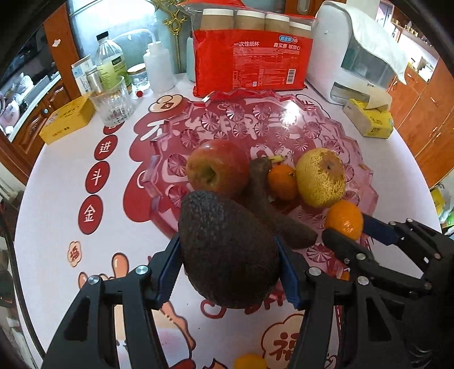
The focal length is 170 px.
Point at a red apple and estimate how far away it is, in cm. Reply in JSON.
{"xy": [218, 165], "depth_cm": 15.8}
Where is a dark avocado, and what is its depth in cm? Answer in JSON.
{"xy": [230, 258], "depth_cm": 7.9}
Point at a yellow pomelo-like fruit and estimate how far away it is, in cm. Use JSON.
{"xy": [320, 174], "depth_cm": 15.8}
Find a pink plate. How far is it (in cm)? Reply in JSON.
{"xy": [267, 123], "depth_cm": 25.3}
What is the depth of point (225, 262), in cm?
7.8
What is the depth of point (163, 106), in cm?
31.6
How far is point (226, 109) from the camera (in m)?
0.23
